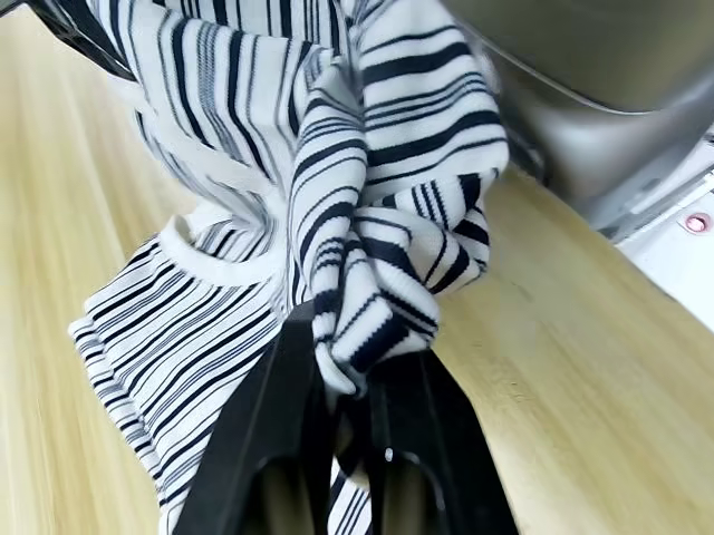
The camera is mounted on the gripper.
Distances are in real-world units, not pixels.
Point 347,259 lies at a distance from point 533,484 of about 5.0 inches.
Point 486,408 lies at a distance from point 608,483 of about 1.8 inches.
Point 242,290 lies at a distance from point 42,266 of about 9.6 inches.
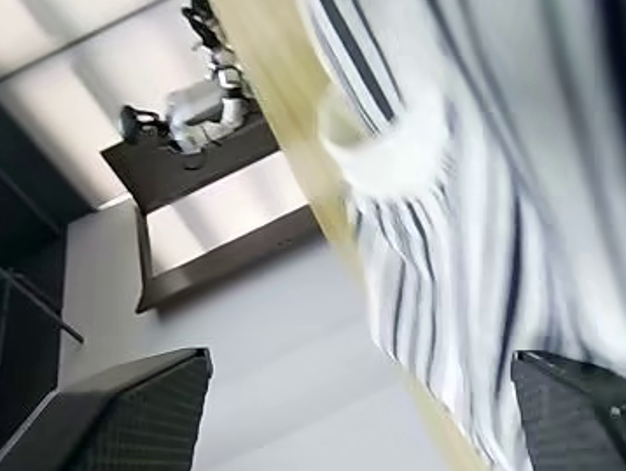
Point 455,389 lies at a distance from point 609,379 of about 3.4 inches.
Point 548,86 lies at a distance from point 72,468 of about 3.1 inches.
Point 542,193 lies at a distance from point 534,188 of about 0.1 inches.
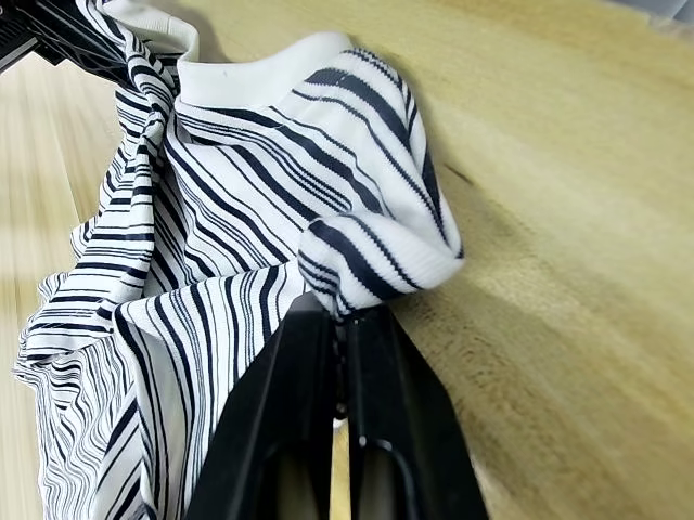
Point 216,176 lies at a distance from point 508,52 of about 4.2 inches.
Point 287,271 lies at a distance from point 62,488 of about 9.1 inches.
Point 561,28 lies at a distance from point 118,80 of about 8.1 inches.
